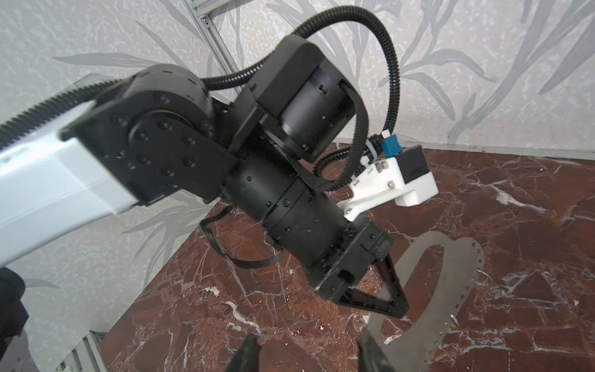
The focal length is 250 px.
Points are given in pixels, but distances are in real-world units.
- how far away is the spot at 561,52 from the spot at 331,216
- About 45.0 centimetres.
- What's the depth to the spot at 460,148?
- About 53.6 centimetres.
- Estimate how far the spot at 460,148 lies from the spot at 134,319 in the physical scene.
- About 82.5 centimetres.
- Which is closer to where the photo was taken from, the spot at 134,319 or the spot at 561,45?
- The spot at 561,45.
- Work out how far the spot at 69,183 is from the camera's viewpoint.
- About 14.6 centimetres.
